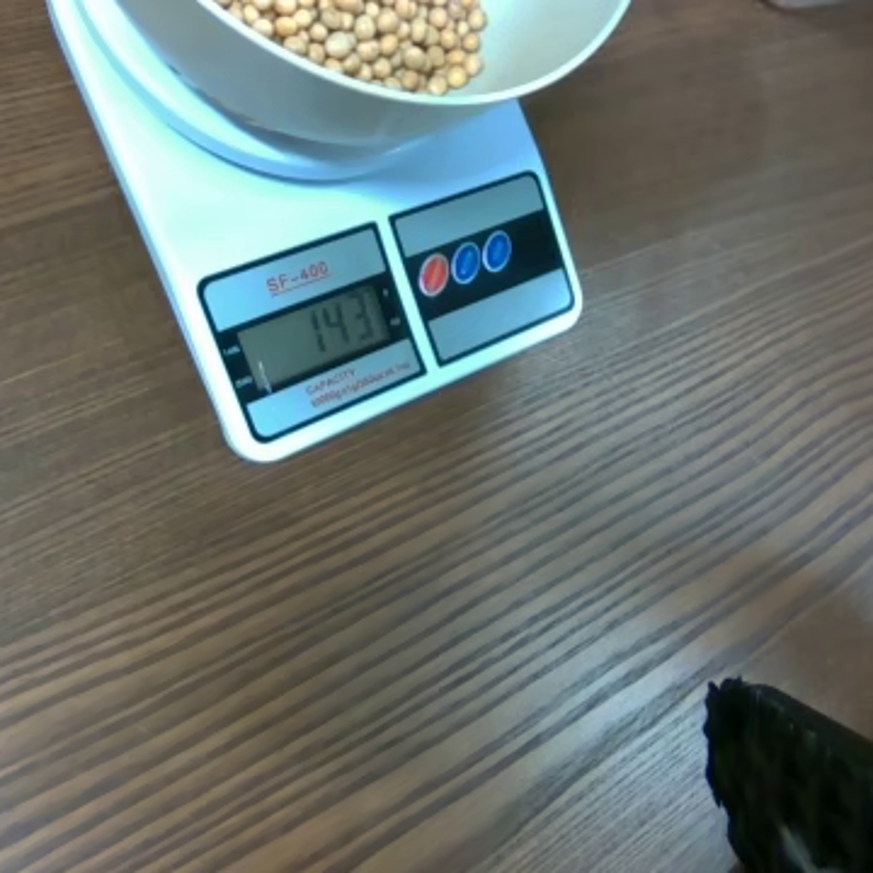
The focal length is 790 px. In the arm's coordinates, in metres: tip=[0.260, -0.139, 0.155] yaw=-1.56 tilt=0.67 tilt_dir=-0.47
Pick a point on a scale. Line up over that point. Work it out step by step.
Scale: pixel (369, 270)
Where the gripper would land: (174, 605)
Error right in the picture ≈ 0.057 m
Error up in the picture ≈ 0.112 m
Picture right, in the arm's axes = (cos(yaw), sin(yaw)) = (cos(-1.56), sin(-1.56)) = (0.011, -1.000)
Picture up, in the arm's axes = (-sin(yaw), cos(yaw)) = (1.000, 0.011)
Move = error right × picture right + error up × picture up = 0.057 × (0.011, -1.000) + 0.112 × (1.000, 0.011) = (0.113, -0.056) m
Target = tip + move = (0.260, -0.139) + (0.113, -0.056) = (0.373, -0.195) m
Distance to move = √(0.113² + (-0.056)²) = 0.126 m
Lined up already (within 0.02 m)? 0.126 ≥ 0.02, so no
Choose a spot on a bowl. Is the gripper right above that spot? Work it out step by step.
Bowl: pixel (294, 98)
Where the gripper would land: (174, 605)
Error right in the picture ≈ 0.012 m
Error up in the picture ≈ 0.129 m
Picture right, in the arm's axes = (cos(yaw), sin(yaw)) = (cos(-1.56), sin(-1.56)) = (0.011, -1.000)
Picture up, in the arm's axes = (-sin(yaw), cos(yaw)) = (1.000, 0.011)
Move = error right × picture right + error up × picture up = 0.012 × (0.011, -1.000) + 0.129 × (1.000, 0.011) = (0.129, -0.011) m
Target = tip + move = (0.260, -0.139) + (0.129, -0.011) = (0.389, -0.150) m
Distance to move = √(0.129² + (-0.011)²) = 0.129 m
Lined up (within 0.02 m)? 0.129 ≥ 0.02, so no
